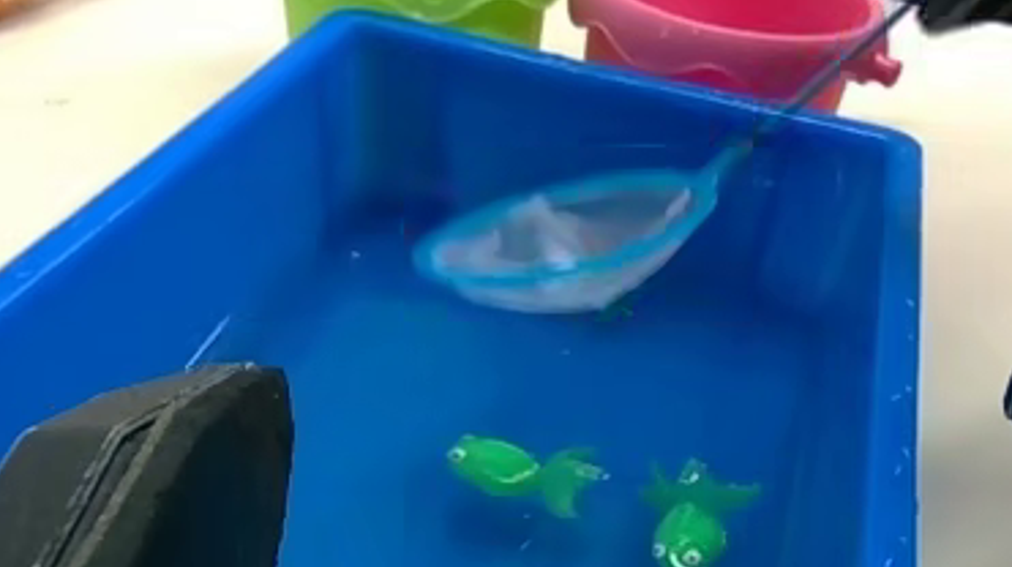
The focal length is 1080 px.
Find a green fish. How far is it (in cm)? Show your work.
Pixel: (489, 464)
Endpoints: (452, 467), (587, 485)
Apparent size = sqrt((587 - 452)**2 + (485 - 467)**2) = 136 px
True size ~ 3.4 cm
Distance from the camera = focal length * true size / apparent size = 1080 * 3.4 / 136 = 27.0 cm
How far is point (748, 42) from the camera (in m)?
0.332
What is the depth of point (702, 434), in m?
0.292
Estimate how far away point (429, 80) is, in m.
0.347
